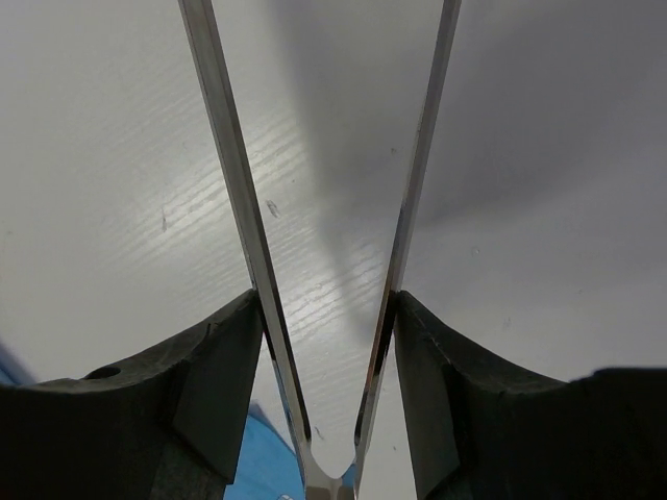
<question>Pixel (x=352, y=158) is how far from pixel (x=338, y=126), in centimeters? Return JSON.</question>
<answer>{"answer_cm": 1.4}</answer>
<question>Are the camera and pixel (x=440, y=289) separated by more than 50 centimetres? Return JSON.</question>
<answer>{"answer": false}</answer>
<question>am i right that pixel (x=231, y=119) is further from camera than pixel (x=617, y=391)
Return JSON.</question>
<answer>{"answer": true}</answer>
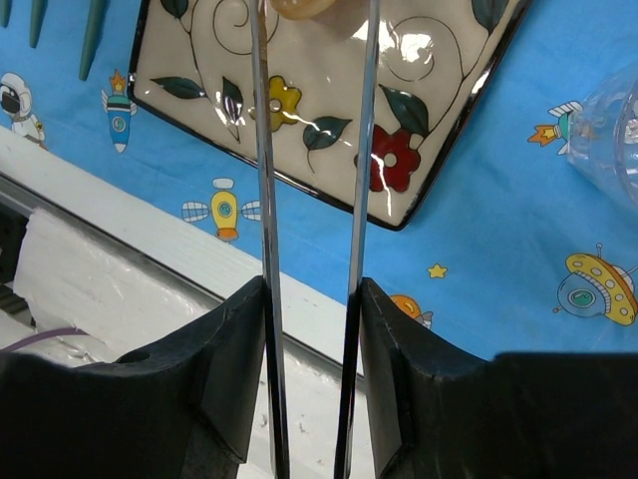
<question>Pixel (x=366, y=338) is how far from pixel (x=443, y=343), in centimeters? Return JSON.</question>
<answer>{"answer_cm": 3.2}</answer>
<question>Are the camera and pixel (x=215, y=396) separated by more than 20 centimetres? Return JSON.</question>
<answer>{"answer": false}</answer>
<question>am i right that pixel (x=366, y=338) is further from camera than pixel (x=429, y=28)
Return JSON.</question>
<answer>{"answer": false}</answer>
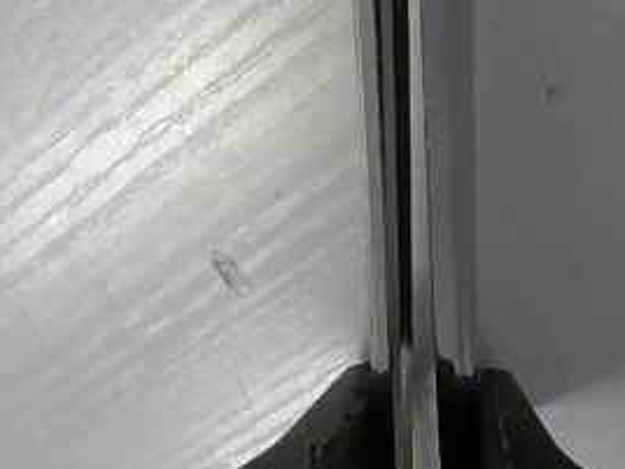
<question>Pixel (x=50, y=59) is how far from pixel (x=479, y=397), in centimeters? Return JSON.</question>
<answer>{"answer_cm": 7.9}</answer>
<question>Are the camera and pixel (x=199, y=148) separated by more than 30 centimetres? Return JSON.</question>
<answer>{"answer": false}</answer>
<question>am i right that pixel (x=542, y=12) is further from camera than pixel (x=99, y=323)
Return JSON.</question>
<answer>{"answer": false}</answer>
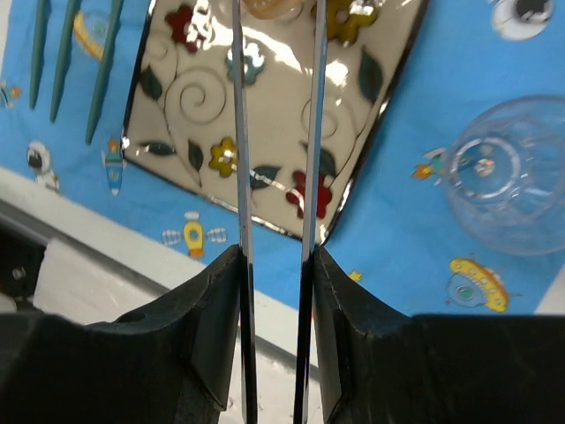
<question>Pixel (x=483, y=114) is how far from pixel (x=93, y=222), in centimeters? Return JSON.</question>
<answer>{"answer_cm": 37.7}</answer>
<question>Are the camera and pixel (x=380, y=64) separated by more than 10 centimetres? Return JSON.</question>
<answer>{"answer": true}</answer>
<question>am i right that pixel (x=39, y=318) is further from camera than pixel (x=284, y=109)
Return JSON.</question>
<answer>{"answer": false}</answer>
